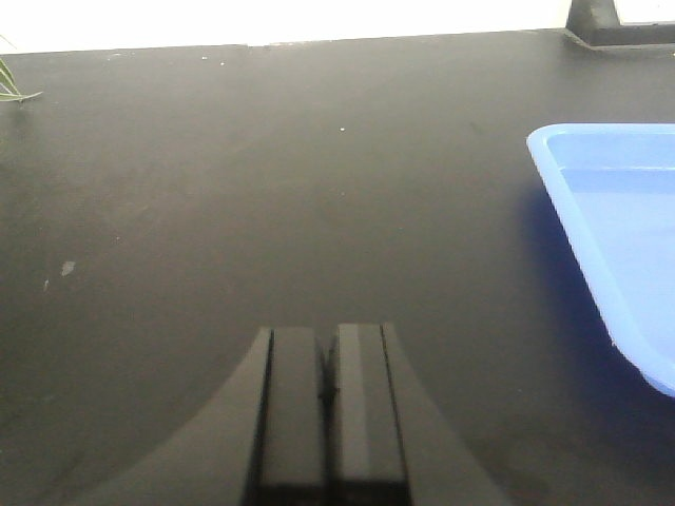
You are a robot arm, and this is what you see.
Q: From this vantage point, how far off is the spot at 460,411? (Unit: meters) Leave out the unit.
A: 0.248
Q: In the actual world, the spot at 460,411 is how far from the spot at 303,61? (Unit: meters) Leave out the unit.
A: 0.531
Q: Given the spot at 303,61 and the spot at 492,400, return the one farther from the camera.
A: spot at 303,61
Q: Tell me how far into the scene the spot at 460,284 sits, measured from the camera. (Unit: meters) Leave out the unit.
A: 0.320
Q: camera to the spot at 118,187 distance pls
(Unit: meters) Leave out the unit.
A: 0.437
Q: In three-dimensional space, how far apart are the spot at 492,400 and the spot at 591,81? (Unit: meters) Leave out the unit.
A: 0.450
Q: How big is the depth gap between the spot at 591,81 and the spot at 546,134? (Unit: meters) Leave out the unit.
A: 0.166
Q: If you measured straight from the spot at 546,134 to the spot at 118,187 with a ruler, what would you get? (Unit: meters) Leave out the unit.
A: 0.346
